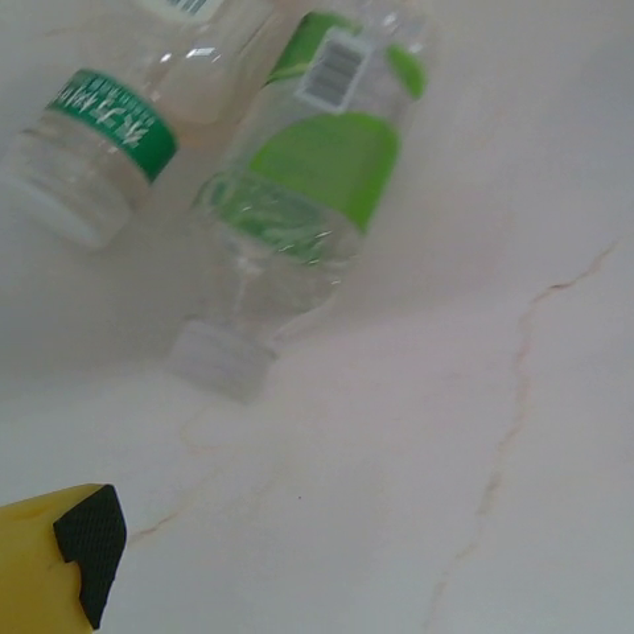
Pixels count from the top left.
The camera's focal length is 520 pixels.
If the picture were rotated 90 degrees clockwise, would the darker green label located at (116, 119) appear above or below the lime-green label located at (307, 171)? above
To bring the lime-green label located at (307, 171) horizontally closer to the darker green label located at (116, 119), is moving it leftward in the image the wrong way? no
